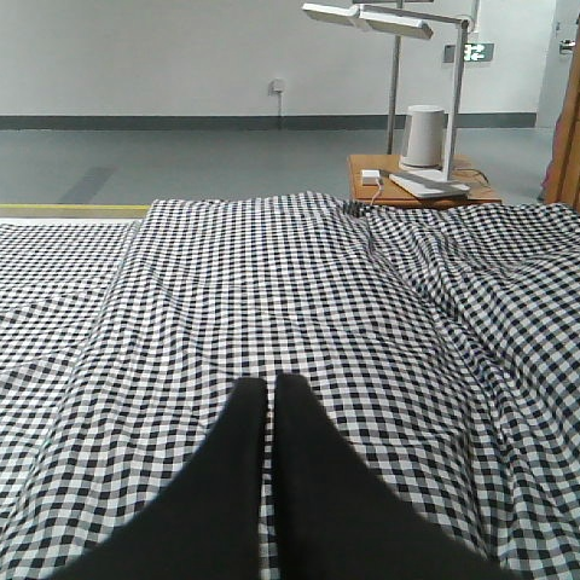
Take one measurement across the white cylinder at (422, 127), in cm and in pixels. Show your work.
Actual span ≈ 18.4 cm
Opposite edges: (420, 166), (424, 105)
Span in the image = √((424 − 420)² + (166 − 105)²) = 61 px
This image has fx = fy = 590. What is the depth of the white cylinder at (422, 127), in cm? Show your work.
Distance = focal length × actual span / span in the image = 590 × 18.4 / 61 = 178.0 cm
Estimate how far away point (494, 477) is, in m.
0.661
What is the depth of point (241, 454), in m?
0.084
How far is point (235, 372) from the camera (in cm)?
76.5
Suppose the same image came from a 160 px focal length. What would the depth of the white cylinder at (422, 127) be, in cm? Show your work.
Distance = focal length × actual span / span in the image = 160 × 18.4 / 61 = 48.3 cm
